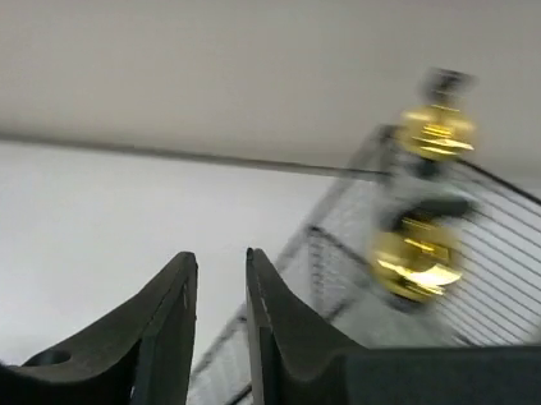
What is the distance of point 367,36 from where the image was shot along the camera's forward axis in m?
0.539

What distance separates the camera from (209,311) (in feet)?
1.766

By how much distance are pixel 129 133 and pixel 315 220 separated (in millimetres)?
310

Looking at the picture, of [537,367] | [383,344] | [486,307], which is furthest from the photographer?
[486,307]

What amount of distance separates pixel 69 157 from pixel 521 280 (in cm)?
60.7

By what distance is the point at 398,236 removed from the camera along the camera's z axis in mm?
193

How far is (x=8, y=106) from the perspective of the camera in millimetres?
743

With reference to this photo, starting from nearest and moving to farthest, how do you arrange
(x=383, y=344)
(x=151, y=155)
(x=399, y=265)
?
(x=399, y=265), (x=383, y=344), (x=151, y=155)

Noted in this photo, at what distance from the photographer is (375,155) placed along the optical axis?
65.3 centimetres

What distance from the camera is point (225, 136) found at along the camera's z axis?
687 millimetres

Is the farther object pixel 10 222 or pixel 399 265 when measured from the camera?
pixel 10 222

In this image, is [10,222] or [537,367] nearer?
[537,367]

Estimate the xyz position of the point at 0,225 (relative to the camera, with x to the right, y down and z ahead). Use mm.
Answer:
(-360, 31, 651)

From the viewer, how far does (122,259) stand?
0.594m

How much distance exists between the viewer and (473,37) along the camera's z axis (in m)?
0.515

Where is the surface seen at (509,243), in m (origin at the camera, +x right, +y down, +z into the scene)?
(0.255, 0.044, 0.555)

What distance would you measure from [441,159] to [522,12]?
0.323 meters

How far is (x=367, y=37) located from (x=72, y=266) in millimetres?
428

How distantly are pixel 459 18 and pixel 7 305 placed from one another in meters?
0.579

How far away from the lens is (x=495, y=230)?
0.577 meters

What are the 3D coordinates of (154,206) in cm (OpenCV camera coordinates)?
(-15.1, 0.5, 64.8)

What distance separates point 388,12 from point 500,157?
9.08 inches

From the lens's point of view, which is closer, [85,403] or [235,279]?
[85,403]
